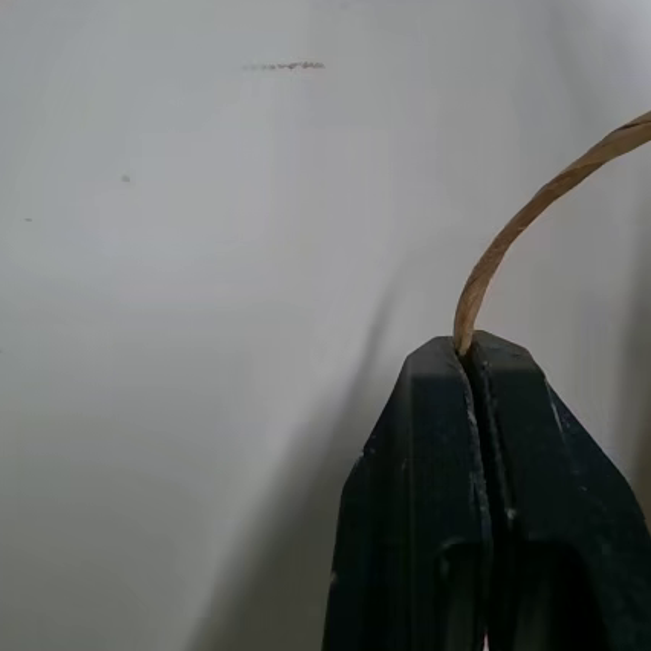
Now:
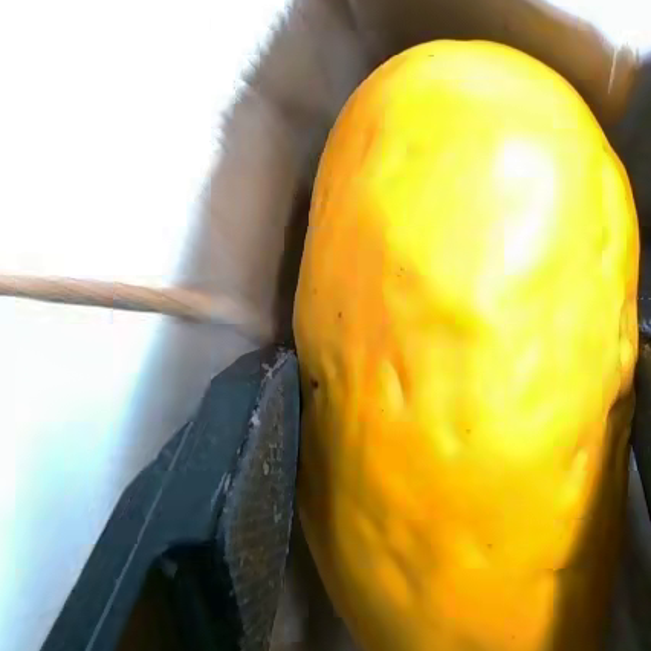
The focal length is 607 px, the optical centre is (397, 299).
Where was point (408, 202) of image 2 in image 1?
out of view
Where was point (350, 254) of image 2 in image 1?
out of view
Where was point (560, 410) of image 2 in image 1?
out of view
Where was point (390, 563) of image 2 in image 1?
out of view
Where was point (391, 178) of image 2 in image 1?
out of view
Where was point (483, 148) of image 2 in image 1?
out of view
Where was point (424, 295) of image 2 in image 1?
out of view
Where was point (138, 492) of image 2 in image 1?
on the gripper
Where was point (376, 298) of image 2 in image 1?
out of view
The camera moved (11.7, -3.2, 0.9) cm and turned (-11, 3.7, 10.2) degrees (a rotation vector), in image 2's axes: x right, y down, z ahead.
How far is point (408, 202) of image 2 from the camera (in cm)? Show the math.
Same point in image 1: out of view, so can't triangulate
Estimated depth ≈ 7.5 cm
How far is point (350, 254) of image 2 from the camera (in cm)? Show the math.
Same point in image 1: out of view, so can't triangulate
Estimated depth ≈ 7.8 cm
